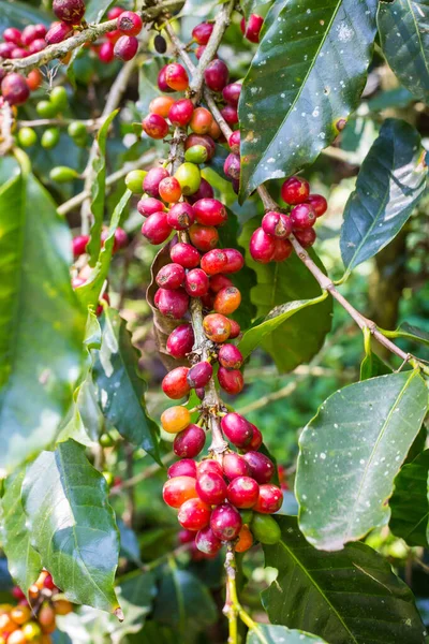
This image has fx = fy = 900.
(1) For the red coffee cherry at (x=225, y=522) and the green leaf at (x=72, y=524), whose distance to the camera is larger?
Solution: green leaf
(2) Not the length, the width: how wide is the green leaf at (x=72, y=524) in m? Leave out the unit.
Solution: 0.045
(3) check: width of the red coffee cherry at (x=225, y=522) < 0.03 m? Yes or no?
Solution: Yes.
(4) If you measured straight from the green leaf at (x=72, y=524) to the red coffee cherry at (x=225, y=522) with a ruler, what would you get in m? Leave out the unit.
Solution: 0.111
